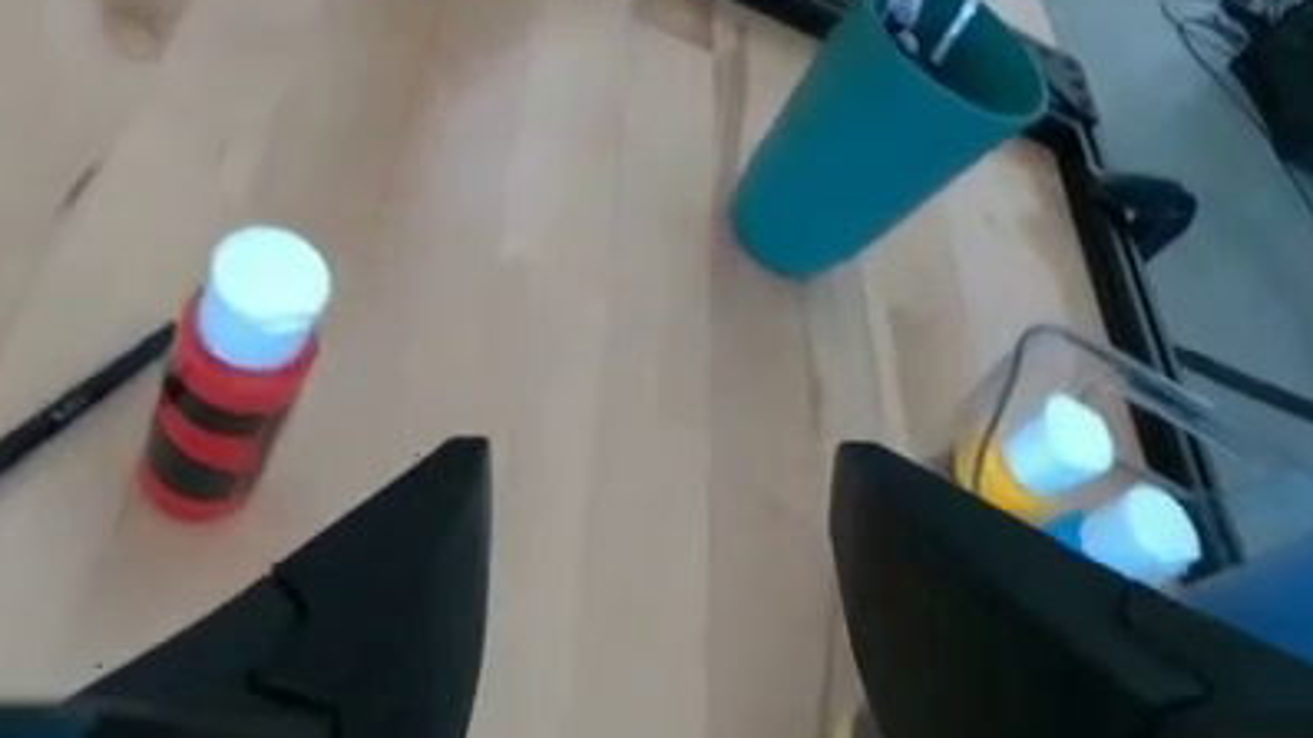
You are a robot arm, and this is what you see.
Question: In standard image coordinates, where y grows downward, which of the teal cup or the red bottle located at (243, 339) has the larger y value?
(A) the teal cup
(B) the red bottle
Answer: B

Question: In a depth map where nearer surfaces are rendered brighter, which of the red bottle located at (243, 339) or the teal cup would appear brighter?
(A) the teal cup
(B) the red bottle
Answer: B

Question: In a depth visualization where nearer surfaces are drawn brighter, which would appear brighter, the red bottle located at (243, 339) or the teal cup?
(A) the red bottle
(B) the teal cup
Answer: A

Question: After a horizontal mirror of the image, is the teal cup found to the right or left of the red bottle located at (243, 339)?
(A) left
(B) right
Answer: A

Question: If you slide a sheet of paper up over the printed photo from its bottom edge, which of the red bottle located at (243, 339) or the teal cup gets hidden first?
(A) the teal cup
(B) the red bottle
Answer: B

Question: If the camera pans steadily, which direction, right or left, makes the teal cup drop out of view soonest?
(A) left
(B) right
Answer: A

